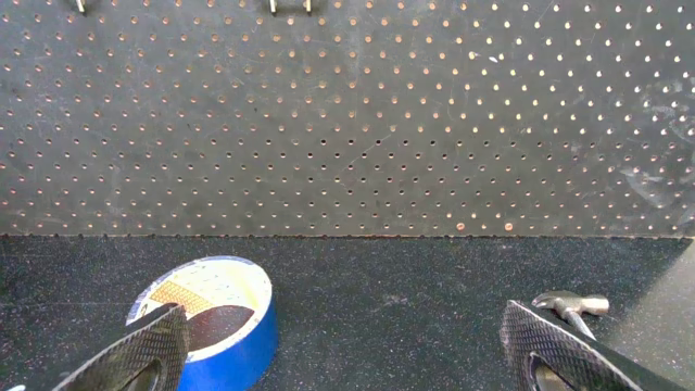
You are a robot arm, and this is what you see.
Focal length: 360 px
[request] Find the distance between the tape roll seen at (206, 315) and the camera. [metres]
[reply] 0.286 m
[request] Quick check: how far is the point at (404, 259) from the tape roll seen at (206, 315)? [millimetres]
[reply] 185 mm
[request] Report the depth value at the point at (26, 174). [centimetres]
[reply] 34.7 cm
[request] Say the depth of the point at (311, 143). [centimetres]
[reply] 33.8 cm
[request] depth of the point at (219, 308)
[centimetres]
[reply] 29.1 cm
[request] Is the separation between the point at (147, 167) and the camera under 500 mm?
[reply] yes
